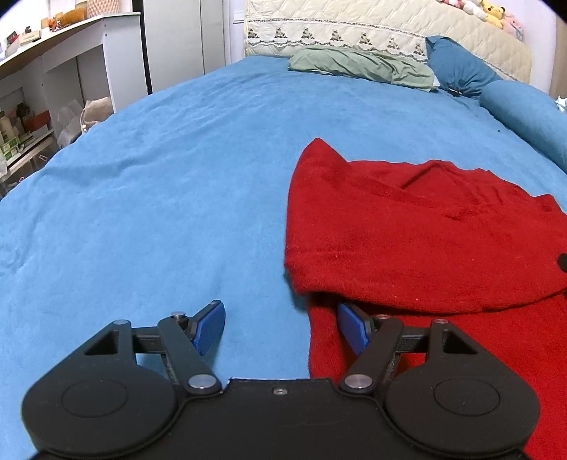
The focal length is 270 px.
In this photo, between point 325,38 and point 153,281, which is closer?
point 153,281

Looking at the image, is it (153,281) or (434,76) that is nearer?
(153,281)

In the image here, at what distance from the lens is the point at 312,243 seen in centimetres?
16.3

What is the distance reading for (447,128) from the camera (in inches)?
17.66

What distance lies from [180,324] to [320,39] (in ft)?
4.892

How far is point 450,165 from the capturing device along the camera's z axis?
290 mm

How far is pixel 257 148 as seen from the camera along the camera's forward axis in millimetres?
306

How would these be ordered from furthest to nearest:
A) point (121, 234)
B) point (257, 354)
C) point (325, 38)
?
point (325, 38), point (121, 234), point (257, 354)

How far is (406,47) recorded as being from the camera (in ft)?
3.165

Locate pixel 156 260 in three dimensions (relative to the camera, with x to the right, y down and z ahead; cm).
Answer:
(-8.8, 0.8, 17.3)

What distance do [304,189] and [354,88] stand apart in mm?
640

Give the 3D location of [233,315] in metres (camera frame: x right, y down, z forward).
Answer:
(-0.027, 0.037, 0.145)

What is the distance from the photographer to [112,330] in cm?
8.4

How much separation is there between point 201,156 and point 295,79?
1.944 feet

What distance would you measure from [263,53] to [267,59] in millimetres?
220

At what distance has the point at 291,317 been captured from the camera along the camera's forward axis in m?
0.145

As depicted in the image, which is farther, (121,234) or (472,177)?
(472,177)

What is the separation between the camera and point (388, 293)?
0.456 ft

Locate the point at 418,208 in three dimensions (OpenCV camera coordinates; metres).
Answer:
(0.119, -0.036, 0.205)

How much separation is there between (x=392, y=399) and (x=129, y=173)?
1.041ft

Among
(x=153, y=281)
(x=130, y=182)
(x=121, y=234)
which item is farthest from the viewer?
(x=130, y=182)

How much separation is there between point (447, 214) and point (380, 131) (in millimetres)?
235

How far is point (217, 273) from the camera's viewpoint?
0.548ft
